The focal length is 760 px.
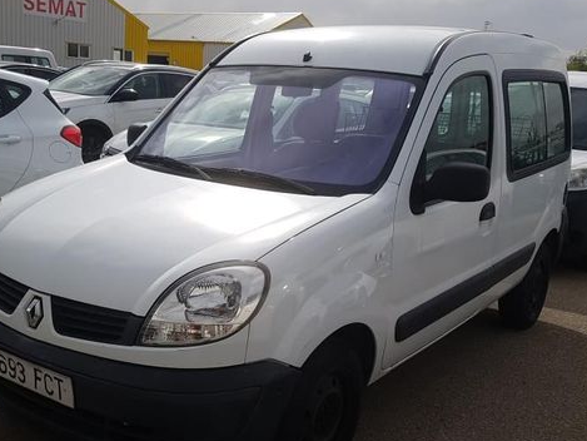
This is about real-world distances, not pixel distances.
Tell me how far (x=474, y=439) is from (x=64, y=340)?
2072 millimetres

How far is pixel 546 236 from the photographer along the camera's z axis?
202 inches

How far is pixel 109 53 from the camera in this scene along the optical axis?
34.9 m

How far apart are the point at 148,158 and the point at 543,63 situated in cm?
271

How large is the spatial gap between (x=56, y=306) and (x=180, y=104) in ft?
5.80

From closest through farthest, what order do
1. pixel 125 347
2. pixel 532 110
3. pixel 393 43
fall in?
1. pixel 125 347
2. pixel 393 43
3. pixel 532 110

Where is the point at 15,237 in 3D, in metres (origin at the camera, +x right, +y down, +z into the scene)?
(-1.06, 0.06, 2.87)

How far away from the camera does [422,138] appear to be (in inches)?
131

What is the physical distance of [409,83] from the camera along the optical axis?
11.5 feet

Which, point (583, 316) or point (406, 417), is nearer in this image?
point (406, 417)

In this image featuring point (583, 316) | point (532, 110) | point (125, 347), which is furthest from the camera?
point (583, 316)

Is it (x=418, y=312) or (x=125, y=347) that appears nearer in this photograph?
(x=125, y=347)

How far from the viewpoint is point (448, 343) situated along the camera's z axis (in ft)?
16.4

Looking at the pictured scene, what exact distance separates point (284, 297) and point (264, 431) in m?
0.45

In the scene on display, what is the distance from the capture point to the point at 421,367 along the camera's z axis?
14.8ft

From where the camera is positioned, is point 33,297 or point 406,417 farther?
point 406,417

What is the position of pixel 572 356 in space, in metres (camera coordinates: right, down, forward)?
(1.79, 0.88, 4.96)

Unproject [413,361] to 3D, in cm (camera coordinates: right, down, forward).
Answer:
(72, 85, 459)

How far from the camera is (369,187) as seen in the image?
124 inches

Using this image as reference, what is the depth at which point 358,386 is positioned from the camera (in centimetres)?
302

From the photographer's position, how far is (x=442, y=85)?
355cm

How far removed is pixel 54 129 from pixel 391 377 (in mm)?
3185

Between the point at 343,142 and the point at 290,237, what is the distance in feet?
2.80
